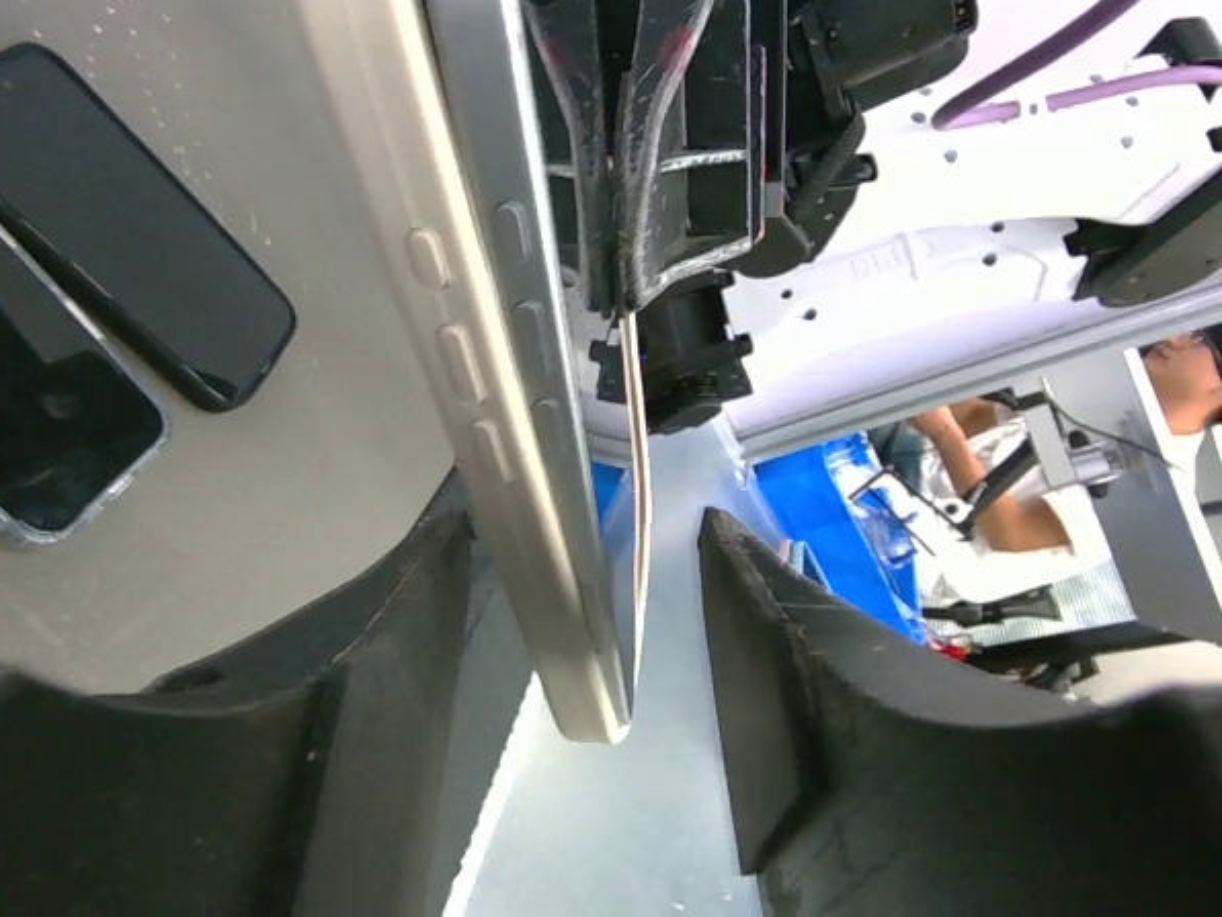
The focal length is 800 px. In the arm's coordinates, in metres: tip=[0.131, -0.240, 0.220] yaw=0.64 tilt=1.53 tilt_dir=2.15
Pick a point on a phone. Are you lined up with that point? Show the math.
Phone: at (35, 142)
Going straight down, the gripper lands at: (33, 712)
Error right in the picture ≈ -0.082 m
Error up in the picture ≈ 0.187 m
Picture right, in the arm's axes = (cos(yaw), sin(yaw)) = (cos(0.64), sin(0.64)) = (0.802, 0.597)
Picture up, in the arm's axes = (-sin(yaw), cos(yaw)) = (-0.597, 0.802)
Move = error right × picture right + error up × picture up = -0.082 × (0.802, 0.597) + 0.187 × (-0.597, 0.802) = (-0.177, 0.101) m
Goal = tip + move = (0.131, -0.240) + (-0.177, 0.101) = (-0.046, -0.139) m
Length of the move = √((-0.177)² + 0.101²) = 0.204 m
Lined up (within 0.02 m)? 0.204 ≥ 0.02, so no
